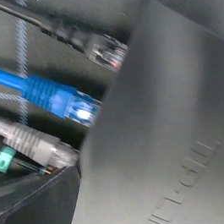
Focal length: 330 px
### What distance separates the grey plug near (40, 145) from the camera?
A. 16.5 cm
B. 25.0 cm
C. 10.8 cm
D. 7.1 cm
A

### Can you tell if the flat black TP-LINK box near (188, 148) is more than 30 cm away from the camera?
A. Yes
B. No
B

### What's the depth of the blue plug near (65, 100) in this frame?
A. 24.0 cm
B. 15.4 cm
B

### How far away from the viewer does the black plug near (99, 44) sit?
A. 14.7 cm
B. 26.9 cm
A

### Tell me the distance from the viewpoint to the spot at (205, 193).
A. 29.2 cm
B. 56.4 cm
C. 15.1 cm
C

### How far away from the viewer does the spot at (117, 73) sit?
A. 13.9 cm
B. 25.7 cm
A

